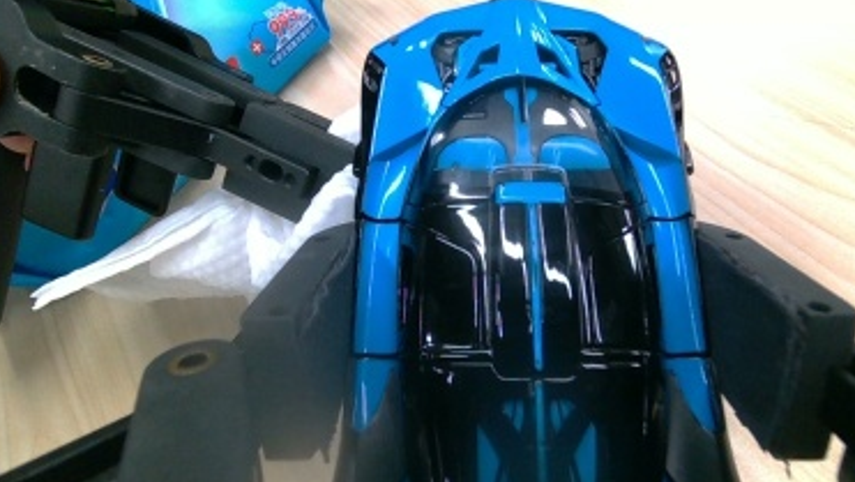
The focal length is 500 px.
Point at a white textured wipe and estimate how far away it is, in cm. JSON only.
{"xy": [210, 254], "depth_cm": 13.2}
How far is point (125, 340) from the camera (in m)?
0.21
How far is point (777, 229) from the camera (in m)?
0.20
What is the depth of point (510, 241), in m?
0.07
